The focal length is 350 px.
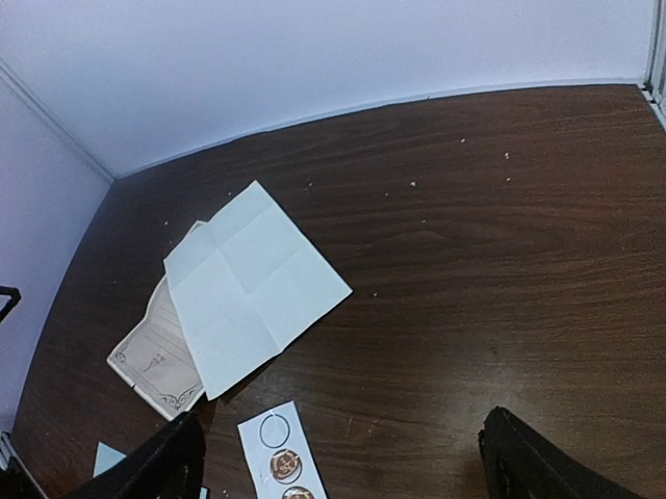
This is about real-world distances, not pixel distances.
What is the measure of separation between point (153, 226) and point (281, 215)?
28.8 centimetres

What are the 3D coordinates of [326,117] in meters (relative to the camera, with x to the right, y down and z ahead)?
(-0.018, -0.201, 0.525)

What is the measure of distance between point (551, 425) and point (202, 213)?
1.695 ft

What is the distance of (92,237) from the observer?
0.672 metres

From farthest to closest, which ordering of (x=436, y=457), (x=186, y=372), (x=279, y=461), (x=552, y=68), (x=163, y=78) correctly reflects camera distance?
1. (x=163, y=78)
2. (x=552, y=68)
3. (x=186, y=372)
4. (x=279, y=461)
5. (x=436, y=457)

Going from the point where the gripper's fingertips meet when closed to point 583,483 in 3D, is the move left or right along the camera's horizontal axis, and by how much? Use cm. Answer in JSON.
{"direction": "right", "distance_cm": 4.8}

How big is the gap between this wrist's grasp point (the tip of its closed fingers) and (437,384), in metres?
0.198

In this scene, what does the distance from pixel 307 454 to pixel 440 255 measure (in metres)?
0.219

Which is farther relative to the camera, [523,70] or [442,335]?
[523,70]

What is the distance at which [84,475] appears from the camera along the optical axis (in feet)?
1.108

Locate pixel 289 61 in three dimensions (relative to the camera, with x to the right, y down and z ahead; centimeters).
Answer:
(-7.2, -27.8, 47.7)

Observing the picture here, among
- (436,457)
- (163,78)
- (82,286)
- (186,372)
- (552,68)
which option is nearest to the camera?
(436,457)

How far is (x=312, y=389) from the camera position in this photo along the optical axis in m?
0.303

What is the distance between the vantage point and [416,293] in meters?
0.315

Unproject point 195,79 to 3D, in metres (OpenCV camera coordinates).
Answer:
(-0.244, -0.287, 0.525)

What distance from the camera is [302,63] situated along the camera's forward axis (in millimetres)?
477

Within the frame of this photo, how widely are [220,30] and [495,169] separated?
43.3 cm

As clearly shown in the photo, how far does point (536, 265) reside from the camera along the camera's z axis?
281mm

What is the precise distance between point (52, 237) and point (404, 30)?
0.872 metres

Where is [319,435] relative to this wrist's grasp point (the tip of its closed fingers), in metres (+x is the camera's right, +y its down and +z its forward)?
(-0.017, 0.109, 0.185)

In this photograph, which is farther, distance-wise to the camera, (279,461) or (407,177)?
(407,177)

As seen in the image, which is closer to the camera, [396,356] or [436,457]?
[436,457]

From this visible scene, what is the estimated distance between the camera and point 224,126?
0.612m

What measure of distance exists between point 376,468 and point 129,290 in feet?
1.498

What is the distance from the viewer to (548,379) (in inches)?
8.98

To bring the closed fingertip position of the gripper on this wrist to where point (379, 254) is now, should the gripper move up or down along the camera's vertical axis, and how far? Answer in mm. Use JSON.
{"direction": "up", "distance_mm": 47}

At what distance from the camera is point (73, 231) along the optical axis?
726mm
